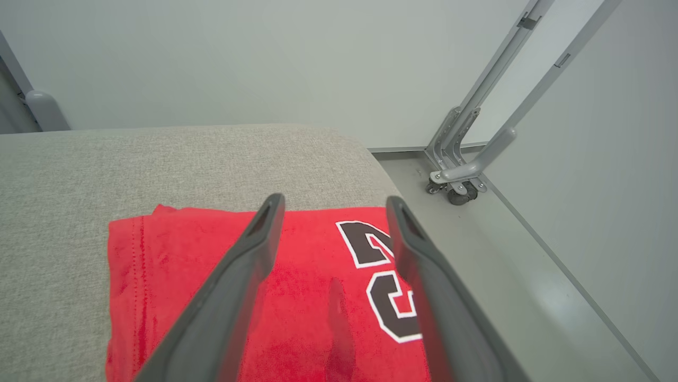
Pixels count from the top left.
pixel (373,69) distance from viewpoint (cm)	60
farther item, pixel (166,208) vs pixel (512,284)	pixel (512,284)
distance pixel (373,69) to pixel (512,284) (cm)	66
